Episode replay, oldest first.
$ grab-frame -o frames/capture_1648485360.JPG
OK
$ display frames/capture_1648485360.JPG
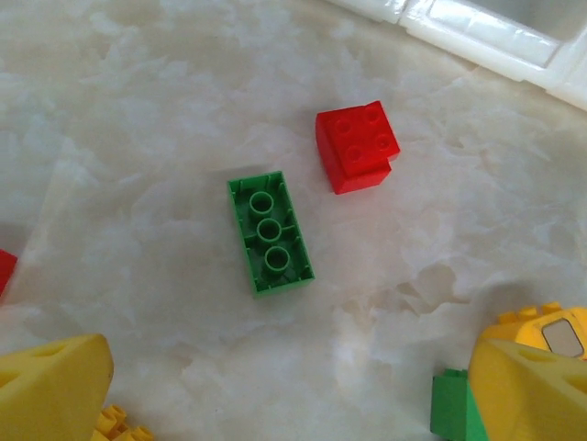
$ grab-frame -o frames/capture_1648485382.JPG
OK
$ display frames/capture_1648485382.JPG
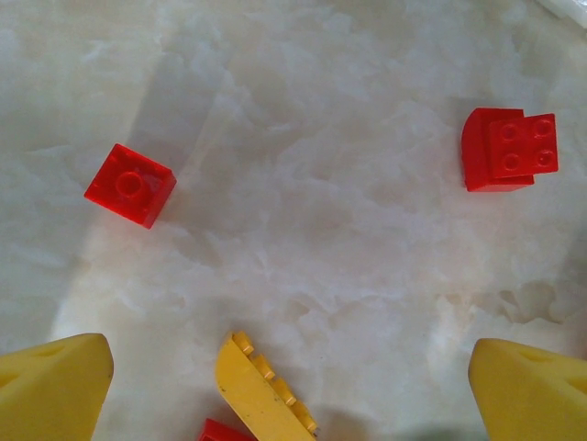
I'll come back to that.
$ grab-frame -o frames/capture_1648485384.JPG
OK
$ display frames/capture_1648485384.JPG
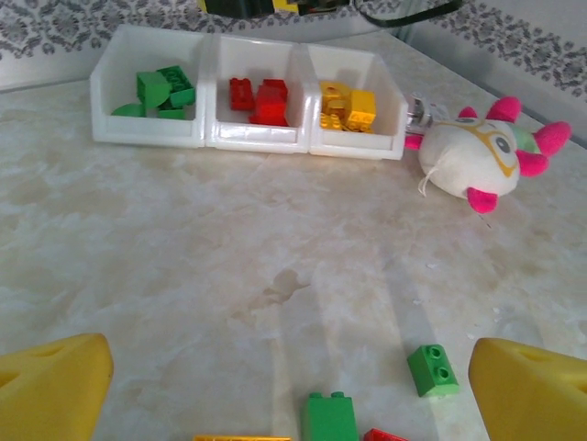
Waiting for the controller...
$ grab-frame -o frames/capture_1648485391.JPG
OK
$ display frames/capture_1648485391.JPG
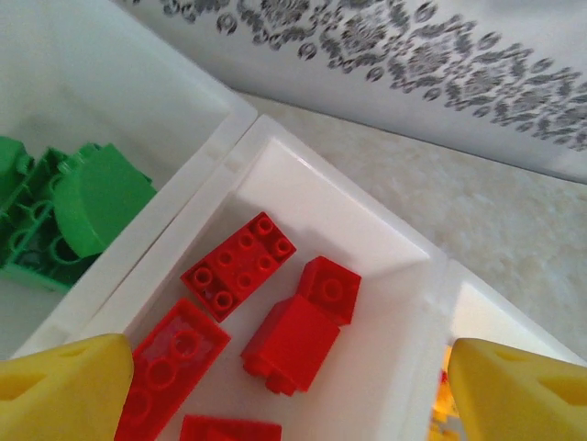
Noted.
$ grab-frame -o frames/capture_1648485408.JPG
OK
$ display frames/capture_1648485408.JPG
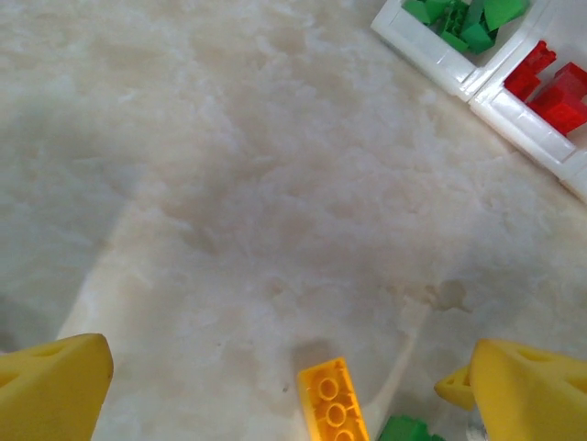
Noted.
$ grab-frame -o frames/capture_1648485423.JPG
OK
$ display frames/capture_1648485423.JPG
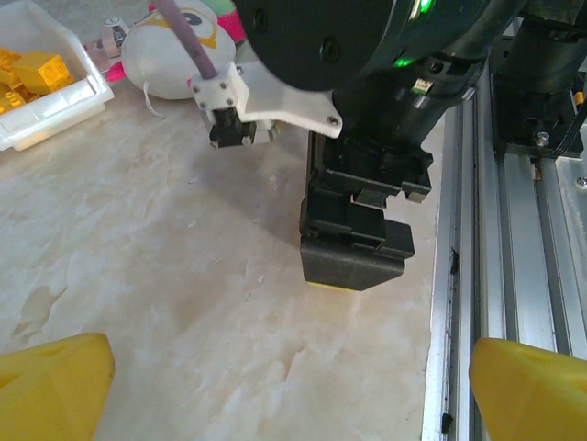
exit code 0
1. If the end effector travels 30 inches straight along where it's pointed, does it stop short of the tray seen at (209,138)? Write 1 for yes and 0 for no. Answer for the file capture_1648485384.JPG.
0
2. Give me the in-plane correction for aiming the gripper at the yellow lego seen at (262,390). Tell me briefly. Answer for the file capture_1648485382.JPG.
Slide 0.5 inches left and 2.7 inches down.
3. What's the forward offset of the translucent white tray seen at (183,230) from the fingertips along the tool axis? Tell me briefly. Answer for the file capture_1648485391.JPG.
2.1 inches more.
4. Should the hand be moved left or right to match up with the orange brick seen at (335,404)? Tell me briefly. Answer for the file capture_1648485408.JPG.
right
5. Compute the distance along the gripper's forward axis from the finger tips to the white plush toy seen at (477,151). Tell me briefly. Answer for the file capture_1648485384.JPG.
The white plush toy seen at (477,151): 13.0 inches.
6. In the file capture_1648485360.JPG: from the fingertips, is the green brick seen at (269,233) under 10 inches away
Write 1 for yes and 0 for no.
1
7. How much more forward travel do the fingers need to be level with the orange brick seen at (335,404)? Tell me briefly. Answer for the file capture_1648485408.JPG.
Around 3.4 inches forward.
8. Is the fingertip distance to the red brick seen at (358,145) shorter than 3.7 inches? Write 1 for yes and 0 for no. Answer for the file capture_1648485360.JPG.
0
